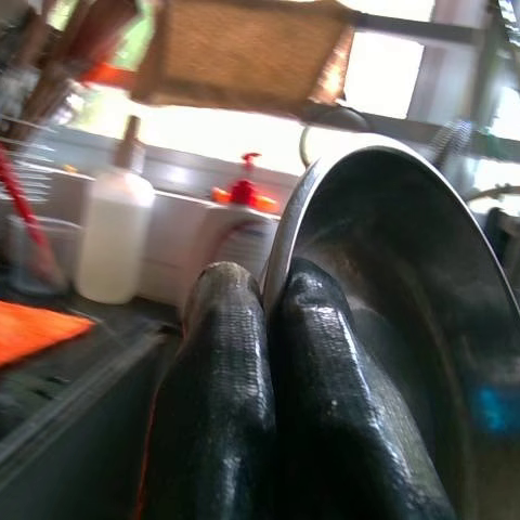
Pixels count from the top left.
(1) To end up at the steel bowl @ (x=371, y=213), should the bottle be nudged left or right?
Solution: Right
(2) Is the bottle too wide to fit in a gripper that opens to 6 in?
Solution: No
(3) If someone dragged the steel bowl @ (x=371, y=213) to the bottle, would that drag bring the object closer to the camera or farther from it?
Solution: Farther
